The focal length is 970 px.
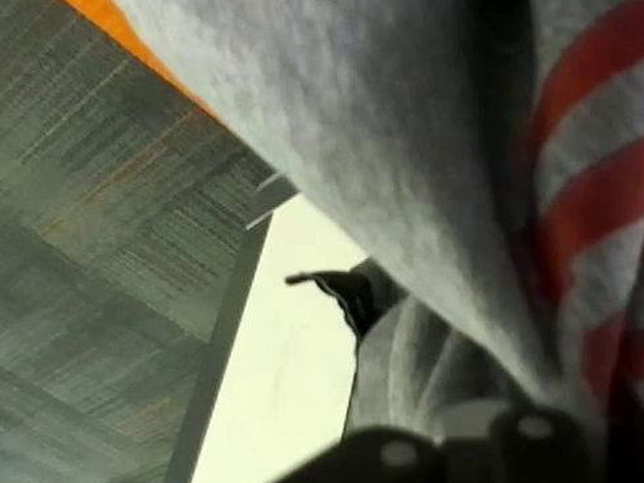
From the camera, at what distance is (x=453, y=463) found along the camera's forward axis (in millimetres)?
127

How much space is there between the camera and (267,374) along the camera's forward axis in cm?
145.4

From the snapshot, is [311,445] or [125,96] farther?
[125,96]

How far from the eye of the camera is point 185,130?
1803 millimetres

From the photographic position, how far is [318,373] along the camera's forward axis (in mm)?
1330

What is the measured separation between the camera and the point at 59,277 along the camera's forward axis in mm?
2225

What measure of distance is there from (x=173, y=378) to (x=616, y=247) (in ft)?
7.750

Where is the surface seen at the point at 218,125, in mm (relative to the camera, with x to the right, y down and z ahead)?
(-185, -208, 1773)

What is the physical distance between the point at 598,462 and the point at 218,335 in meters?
1.577

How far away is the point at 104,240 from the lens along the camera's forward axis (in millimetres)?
2085

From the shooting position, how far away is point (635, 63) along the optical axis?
134mm

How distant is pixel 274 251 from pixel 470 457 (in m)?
1.559

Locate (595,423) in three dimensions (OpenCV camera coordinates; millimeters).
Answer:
(39, 26, 138)

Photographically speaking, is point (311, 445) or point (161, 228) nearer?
point (311, 445)

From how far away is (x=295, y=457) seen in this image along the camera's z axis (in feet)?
4.094

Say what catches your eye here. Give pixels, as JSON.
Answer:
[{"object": "gathered fleece", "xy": [359, 51]}]

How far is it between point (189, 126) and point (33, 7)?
326mm
